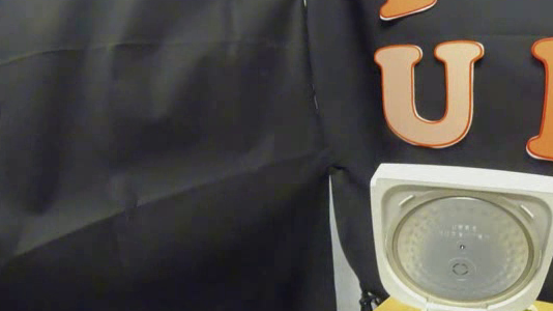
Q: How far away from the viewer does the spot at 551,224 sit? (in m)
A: 0.263 m
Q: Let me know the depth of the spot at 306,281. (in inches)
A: 46.0 in
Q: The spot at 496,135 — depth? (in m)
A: 0.645 m
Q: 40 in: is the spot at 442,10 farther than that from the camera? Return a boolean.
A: false
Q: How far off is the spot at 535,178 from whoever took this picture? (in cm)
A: 27.9 cm
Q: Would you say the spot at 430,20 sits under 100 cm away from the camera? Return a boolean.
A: true
